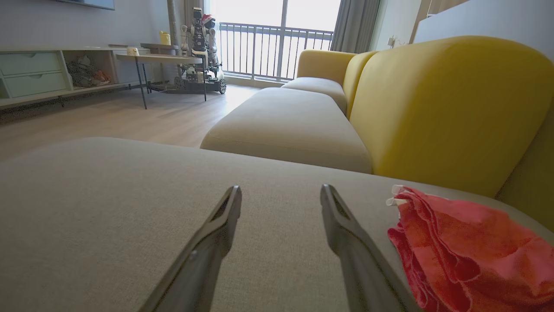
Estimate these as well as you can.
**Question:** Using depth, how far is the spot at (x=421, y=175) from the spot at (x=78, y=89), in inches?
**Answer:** approximately 97.6 in

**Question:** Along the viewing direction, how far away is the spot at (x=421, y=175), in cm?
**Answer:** approximately 55.1 cm

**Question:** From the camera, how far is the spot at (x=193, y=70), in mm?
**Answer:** approximately 2673 mm

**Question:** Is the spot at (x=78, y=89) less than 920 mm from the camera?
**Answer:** no

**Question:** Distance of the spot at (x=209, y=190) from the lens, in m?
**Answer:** approximately 0.334 m

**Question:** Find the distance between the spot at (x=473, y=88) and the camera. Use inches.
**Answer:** approximately 17.5 in

